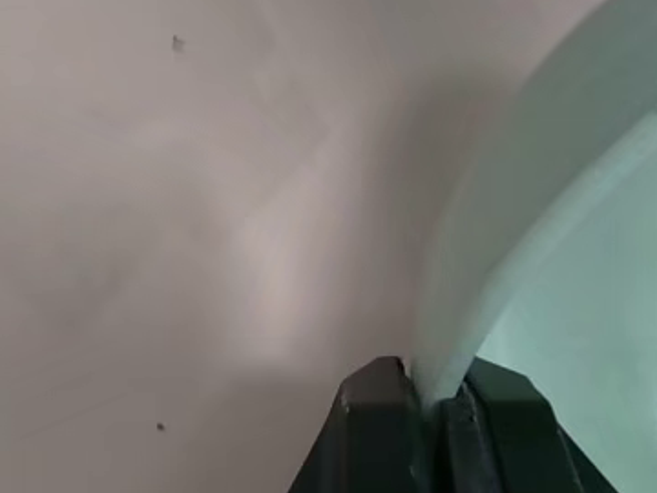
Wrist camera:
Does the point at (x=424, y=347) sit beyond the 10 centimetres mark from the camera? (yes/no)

No

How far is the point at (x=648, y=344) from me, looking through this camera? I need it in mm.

128 millimetres

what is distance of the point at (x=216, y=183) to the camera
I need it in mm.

102 millimetres

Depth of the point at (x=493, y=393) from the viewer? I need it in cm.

7.5 centimetres

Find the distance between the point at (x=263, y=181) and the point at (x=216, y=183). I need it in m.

0.007 metres

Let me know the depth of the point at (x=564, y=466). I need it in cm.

6.5 centimetres

